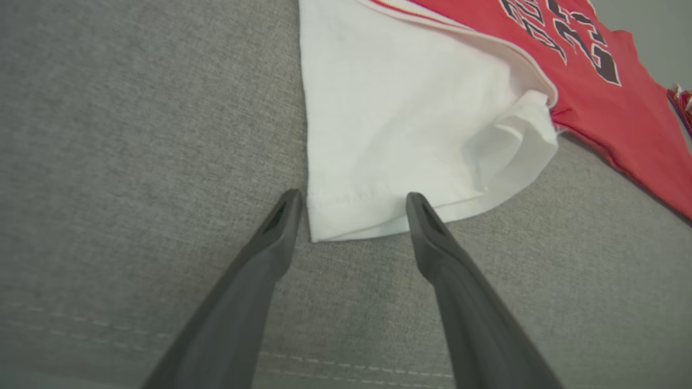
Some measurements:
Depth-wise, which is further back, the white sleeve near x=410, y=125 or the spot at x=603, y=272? the spot at x=603, y=272
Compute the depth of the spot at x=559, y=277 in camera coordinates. around 13.5 centimeters
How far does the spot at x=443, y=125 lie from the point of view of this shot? around 12.0 centimeters
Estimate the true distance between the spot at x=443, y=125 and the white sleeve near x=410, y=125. around 1.7 centimeters
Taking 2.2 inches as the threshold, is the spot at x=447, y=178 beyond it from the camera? yes
